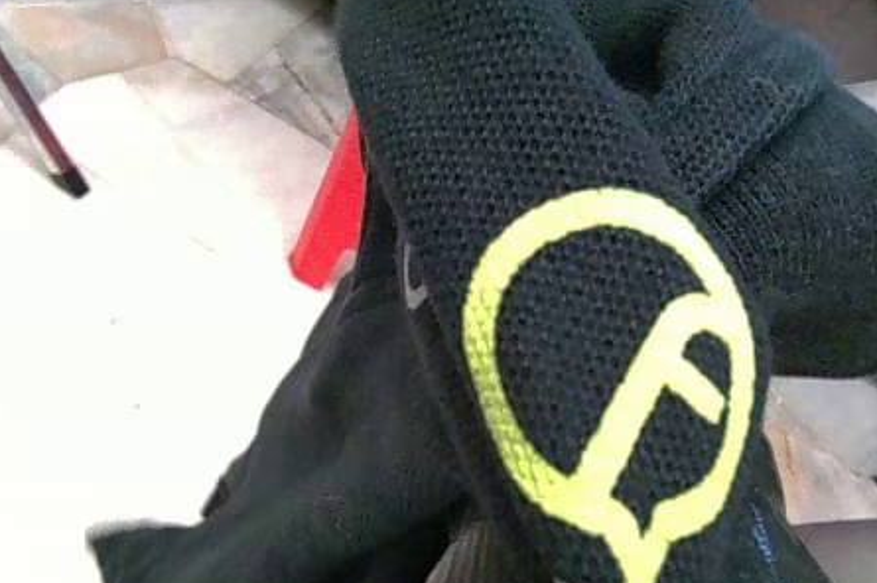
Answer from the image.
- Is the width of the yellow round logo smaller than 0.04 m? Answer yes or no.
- yes
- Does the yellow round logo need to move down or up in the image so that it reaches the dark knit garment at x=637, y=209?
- up
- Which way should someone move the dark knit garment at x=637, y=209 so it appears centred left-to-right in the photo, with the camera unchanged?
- left
